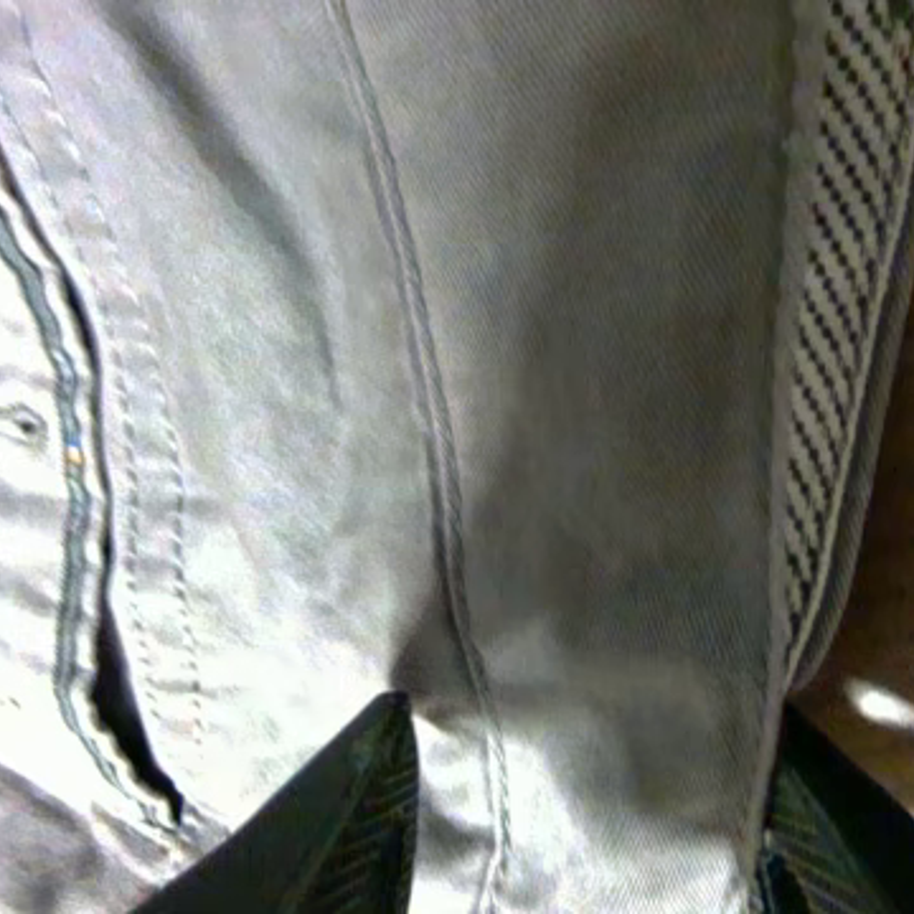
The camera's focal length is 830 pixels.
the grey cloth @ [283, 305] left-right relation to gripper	Left.
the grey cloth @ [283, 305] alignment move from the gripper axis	Left: 3.5 cm, up: 4.7 cm.
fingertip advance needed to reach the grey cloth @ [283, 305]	2.4 cm.
